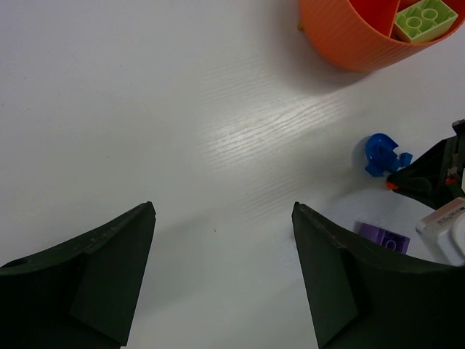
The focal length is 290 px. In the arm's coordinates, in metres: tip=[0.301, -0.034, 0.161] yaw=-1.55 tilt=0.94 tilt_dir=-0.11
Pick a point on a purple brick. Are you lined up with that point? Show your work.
Purple brick: pixel (394, 241)
Where the gripper would land if lowered straight down: (204, 200)
Error right in the image: about 0.221 m
Error up in the image: about -0.053 m
Image right, in the arm's axes = (cos(yaw), sin(yaw)) = (cos(-1.55), sin(-1.55)) = (0.021, -1.000)
Image up, in the arm's axes = (-sin(yaw), cos(yaw)) = (1.000, 0.021)
Move = error right * image right + error up * image up = 0.221 * (0.021, -1.000) + (-0.053) * (1.000, 0.021) = (-0.048, -0.222) m
Goal = tip + move = (0.301, -0.034) + (-0.048, -0.222) = (0.253, -0.256) m
Length of the move = sqrt((-0.048)^2 + (-0.222)^2) = 0.227 m
Lined up (within 0.02 m)? 0.227 >= 0.02, so no
